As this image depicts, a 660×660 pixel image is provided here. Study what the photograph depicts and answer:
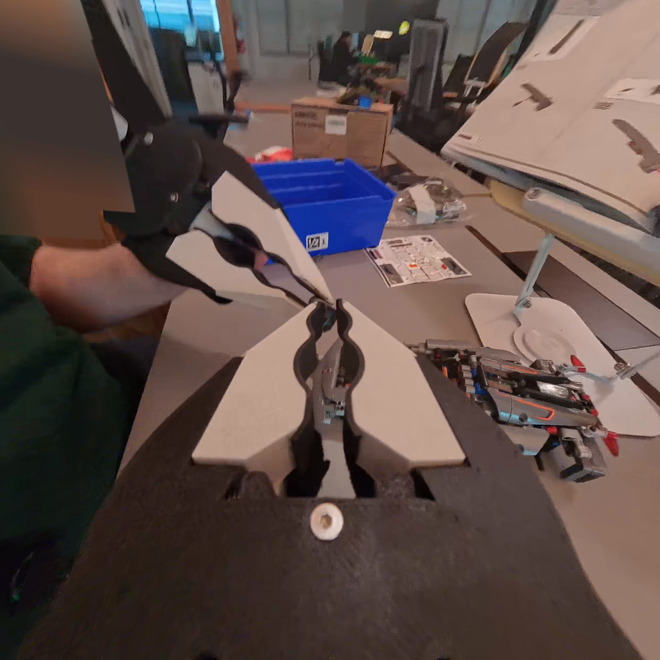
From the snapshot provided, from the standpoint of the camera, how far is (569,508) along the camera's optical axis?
0.246 meters

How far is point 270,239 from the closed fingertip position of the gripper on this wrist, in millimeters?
53

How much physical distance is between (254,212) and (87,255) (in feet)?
0.742

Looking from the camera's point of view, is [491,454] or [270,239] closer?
[491,454]

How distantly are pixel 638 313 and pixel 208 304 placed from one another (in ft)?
2.190

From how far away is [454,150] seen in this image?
0.359m

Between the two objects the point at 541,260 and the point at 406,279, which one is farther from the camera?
the point at 406,279

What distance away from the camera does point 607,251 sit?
0.250 metres

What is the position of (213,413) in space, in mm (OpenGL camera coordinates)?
(-31, -22, -74)

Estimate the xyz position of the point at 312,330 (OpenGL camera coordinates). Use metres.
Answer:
(-0.007, 0.000, -0.110)

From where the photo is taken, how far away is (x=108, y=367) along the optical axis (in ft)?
1.206

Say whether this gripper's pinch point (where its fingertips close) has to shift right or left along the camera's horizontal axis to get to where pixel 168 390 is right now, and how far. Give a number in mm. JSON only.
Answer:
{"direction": "left", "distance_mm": 180}

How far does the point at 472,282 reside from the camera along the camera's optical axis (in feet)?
1.565

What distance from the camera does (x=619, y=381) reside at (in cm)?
33.9

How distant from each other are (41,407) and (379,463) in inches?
10.85

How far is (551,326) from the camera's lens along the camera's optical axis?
400 millimetres

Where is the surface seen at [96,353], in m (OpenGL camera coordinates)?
(-0.333, -0.034, -0.395)

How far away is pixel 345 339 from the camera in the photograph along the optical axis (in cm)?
10.4

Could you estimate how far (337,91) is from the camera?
1957 millimetres

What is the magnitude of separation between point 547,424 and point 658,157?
235 mm

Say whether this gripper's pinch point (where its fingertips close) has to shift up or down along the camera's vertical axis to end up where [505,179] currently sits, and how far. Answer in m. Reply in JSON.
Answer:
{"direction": "up", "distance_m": 0.159}

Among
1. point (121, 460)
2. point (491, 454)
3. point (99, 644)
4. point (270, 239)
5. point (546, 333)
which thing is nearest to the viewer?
point (99, 644)

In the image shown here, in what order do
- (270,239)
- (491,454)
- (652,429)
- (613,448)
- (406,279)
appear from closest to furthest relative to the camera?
(491,454)
(270,239)
(613,448)
(652,429)
(406,279)

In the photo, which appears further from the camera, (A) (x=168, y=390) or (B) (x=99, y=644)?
(A) (x=168, y=390)

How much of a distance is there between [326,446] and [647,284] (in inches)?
85.13

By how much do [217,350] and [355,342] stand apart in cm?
29.2

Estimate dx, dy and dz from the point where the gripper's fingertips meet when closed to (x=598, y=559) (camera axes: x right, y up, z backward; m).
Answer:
(0.215, -0.199, -0.070)
